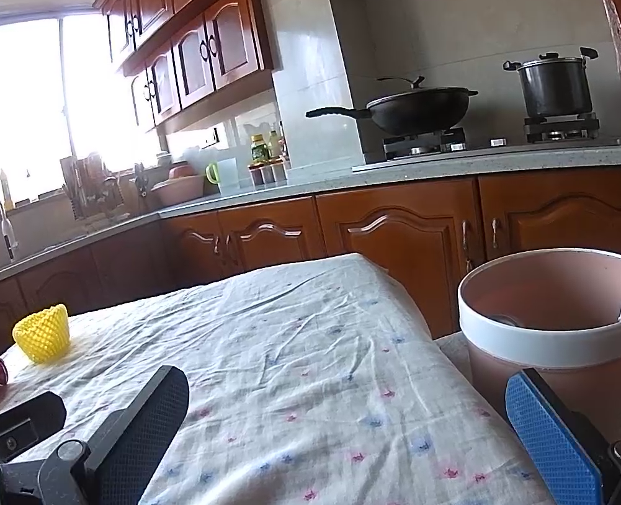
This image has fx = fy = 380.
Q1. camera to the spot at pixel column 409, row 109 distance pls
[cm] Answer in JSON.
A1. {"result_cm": 101.2}

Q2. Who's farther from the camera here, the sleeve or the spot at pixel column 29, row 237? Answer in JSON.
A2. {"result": "spot at pixel column 29, row 237"}

